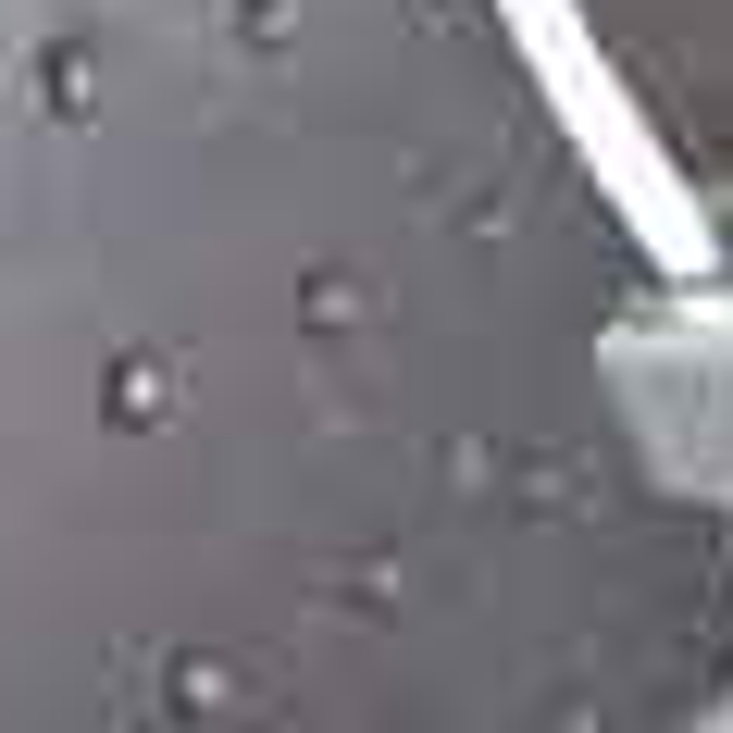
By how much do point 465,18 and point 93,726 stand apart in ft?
0.249

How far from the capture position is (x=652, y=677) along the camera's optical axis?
17.4cm

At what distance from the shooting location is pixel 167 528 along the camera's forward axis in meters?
0.134

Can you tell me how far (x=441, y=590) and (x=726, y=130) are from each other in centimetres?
7.3

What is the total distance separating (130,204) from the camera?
132 millimetres

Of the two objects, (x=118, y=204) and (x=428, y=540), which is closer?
(x=118, y=204)

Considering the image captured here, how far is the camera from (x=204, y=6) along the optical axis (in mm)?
137

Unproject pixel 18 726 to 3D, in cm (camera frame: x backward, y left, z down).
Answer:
(-12.4, 3.4, 2.6)

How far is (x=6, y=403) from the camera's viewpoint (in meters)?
0.124

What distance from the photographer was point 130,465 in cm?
13.1

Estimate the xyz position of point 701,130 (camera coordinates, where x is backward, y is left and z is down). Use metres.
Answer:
(-0.182, -0.047, -0.025)

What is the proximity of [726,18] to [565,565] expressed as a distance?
2.61 inches

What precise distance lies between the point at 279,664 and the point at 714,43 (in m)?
0.094

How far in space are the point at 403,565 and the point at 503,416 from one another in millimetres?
20

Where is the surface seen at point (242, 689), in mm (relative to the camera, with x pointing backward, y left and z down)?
(-138, 13, 26)

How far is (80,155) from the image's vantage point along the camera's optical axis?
12.8 cm

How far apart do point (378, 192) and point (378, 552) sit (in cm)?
3.1

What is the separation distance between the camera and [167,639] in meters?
0.133

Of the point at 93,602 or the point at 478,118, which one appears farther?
the point at 478,118

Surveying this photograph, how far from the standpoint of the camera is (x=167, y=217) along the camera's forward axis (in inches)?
5.28
